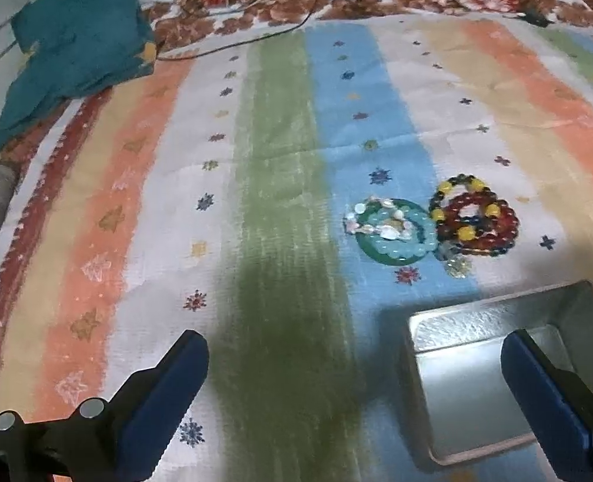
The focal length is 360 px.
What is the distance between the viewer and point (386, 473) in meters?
0.198

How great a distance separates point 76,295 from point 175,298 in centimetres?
13.2

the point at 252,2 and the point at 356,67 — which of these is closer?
the point at 356,67

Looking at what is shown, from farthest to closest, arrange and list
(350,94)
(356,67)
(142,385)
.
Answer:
(356,67) > (350,94) > (142,385)

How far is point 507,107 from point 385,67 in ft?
0.656

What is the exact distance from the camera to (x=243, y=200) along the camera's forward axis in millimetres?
375

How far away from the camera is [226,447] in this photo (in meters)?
0.227

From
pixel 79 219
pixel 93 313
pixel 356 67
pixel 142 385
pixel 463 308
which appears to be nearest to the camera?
pixel 142 385

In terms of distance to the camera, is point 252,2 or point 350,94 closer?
point 350,94

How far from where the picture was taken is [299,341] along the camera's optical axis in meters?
0.271

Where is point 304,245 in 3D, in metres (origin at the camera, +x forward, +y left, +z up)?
(0.328, -0.007, -0.004)

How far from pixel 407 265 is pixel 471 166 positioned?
146 millimetres

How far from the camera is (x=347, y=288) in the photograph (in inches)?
11.62

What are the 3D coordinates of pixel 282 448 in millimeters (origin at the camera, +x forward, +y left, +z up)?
(221, 15, -142)

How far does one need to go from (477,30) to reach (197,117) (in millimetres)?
561

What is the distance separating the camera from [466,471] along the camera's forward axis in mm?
186

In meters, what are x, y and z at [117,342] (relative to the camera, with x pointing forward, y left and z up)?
(0.293, 0.166, -0.091)

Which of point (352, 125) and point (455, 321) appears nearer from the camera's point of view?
point (455, 321)

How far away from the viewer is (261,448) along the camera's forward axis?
22.3 cm

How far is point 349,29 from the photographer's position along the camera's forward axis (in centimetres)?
61.3

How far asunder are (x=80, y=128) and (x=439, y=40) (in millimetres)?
677

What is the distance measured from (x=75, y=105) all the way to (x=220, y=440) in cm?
72.3

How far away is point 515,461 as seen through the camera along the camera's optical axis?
179 mm
